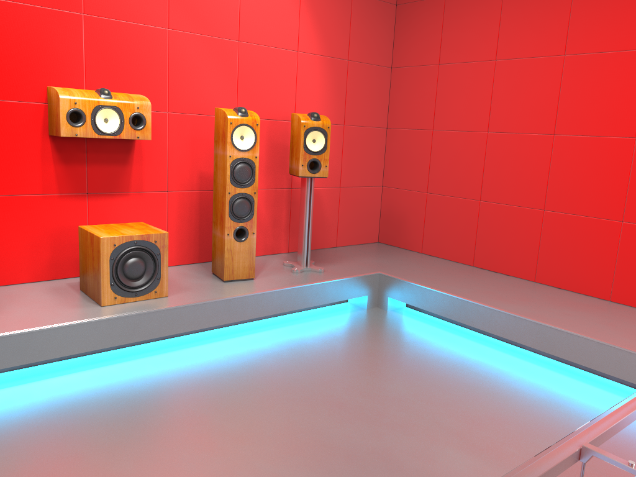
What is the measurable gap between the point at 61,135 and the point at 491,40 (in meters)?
2.90

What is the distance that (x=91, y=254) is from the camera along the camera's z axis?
2.84 metres

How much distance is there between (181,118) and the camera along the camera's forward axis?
3528 mm

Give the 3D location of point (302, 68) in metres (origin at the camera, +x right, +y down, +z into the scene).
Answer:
(-0.12, -1.25, 4.06)

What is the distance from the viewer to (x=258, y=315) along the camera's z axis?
3210 mm

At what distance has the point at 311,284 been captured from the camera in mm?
3429

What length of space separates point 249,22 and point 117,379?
2.45 meters

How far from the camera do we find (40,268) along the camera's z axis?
3147 millimetres

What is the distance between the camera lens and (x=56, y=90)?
2.87 meters

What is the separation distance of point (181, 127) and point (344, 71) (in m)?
1.46

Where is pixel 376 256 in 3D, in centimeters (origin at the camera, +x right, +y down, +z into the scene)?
(46, 14, 434)

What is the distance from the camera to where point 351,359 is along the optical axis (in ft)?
9.61

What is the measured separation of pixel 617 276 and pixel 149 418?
2.81 meters

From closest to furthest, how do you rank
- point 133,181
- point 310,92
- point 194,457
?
point 194,457 < point 133,181 < point 310,92

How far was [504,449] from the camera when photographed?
7.06ft

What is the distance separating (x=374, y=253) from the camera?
4436mm

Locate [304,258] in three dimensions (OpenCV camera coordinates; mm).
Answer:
(-95, 133, 3742)

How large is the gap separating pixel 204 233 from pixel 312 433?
1.94m

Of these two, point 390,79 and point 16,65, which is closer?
point 16,65

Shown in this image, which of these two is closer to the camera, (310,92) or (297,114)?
(297,114)

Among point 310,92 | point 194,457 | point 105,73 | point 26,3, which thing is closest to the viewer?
point 194,457

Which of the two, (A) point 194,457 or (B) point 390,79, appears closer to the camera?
(A) point 194,457

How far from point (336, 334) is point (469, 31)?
2435 mm
